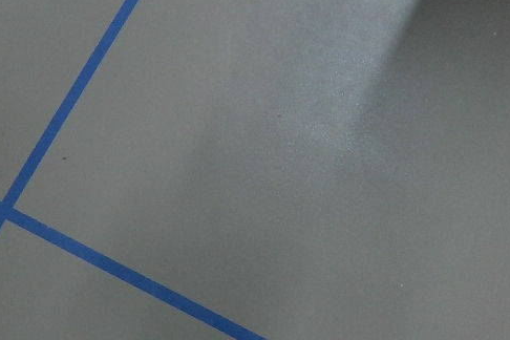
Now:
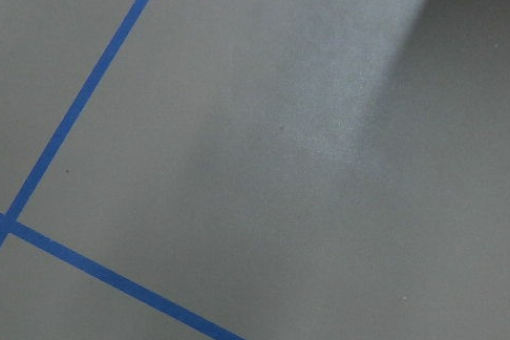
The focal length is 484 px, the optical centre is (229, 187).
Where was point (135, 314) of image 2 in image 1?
[133, 301]
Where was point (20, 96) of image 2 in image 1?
[17, 83]
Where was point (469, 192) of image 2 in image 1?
[467, 180]
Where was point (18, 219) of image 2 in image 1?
[15, 206]
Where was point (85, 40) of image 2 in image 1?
[82, 27]
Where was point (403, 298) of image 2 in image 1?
[401, 285]
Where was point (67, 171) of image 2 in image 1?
[65, 158]
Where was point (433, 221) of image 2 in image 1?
[432, 209]
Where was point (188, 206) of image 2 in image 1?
[186, 193]
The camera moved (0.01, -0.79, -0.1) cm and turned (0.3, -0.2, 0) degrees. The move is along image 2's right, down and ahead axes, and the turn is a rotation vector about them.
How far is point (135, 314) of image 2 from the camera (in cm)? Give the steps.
Match in image 1: (133, 301)
Lens distortion: small
Corrected for the turn = (133, 301) rotated by (-0.3, 0.2, 0) degrees = (135, 304)
Disparity in y = 304 - 314 = -10 px
Pixels from centre = 304 - 187 = 117 px
Depth = (focal length * move down - pixels from centre * move ahead) / disparity = (484 * (-0.79) - 117 * (-0.1)) / (-10) = (-382.36 - (-11.7)) / (-10) = -370.66 / (-10) = 37.1 cm
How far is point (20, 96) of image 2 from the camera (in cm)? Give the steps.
Match in image 1: (17, 83)
Lens distortion: small
Corrected for the turn = (17, 83) rotated by (-0.3, 0.2, 0) degrees = (19, 86)
Disparity in y = 86 - 96 = -10 px
Pixels from centre = 86 - 187 = -101 px
Depth = (focal length * move down - pixels from centre * move ahead) / disparity = (484 * (-0.79) - (-101) * (-0.1)) / (-10) = (-382.36 - 10.1) / (-10) = -392.46 / (-10) = 39.2 cm
